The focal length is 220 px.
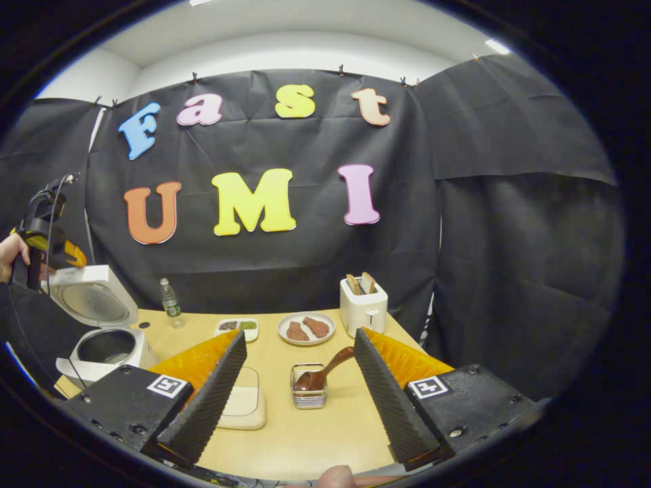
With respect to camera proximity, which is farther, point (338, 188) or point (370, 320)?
point (338, 188)

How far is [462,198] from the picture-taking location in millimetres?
896

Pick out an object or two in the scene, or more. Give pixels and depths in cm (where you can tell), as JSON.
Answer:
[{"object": "worktop", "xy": [298, 440]}, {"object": "chopstick holder", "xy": [308, 396], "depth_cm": 33.6}]

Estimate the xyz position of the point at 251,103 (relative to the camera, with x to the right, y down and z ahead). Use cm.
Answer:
(-33.9, -79.9, 82.2)

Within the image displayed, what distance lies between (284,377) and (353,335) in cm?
26.9

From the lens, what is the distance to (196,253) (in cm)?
82.3

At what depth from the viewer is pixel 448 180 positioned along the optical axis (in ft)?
3.173

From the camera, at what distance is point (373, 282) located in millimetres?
690

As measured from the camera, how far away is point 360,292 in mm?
701

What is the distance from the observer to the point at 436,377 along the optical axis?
0.222ft

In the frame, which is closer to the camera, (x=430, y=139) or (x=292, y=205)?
(x=292, y=205)

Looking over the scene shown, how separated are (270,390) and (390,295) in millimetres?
802

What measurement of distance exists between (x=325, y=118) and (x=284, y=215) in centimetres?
60.9

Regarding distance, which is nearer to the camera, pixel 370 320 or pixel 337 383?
pixel 337 383

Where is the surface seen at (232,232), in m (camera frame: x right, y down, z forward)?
(-0.390, -0.059, 0.865)

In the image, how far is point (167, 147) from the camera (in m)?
0.724

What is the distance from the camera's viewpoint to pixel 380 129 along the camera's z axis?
99.0 centimetres

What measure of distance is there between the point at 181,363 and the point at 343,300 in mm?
690
